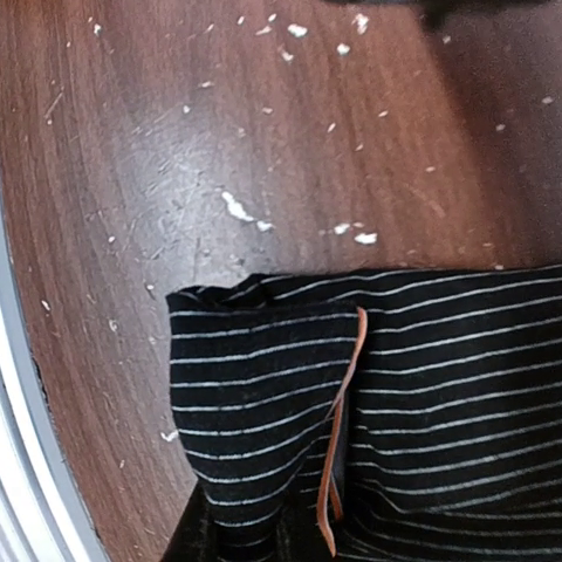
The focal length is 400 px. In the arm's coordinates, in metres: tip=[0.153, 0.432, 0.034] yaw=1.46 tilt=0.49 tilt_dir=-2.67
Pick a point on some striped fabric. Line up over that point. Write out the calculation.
Striped fabric: at (479, 398)
Going straight down, the gripper lands at: (266, 459)
Offset right in the picture ≈ 0.057 m
Offset up in the picture ≈ 0.024 m
Picture right, in the arm's axes = (cos(yaw), sin(yaw)) = (cos(1.46), sin(1.46)) = (0.111, 0.994)
Picture up, in the arm's axes = (-sin(yaw), cos(yaw)) = (-0.994, 0.111)
Move = offset right × picture right + offset up × picture up = 0.057 × (0.111, 0.994) + 0.024 × (-0.994, 0.111) = (-0.018, 0.059) m
Target = tip + move = (0.153, 0.432) + (-0.018, 0.059) = (0.135, 0.491) m
Length of the move = √((-0.018)² + 0.059²) = 0.062 m
Lined up already (within 0.02 m)? 0.062 ≥ 0.02, so no
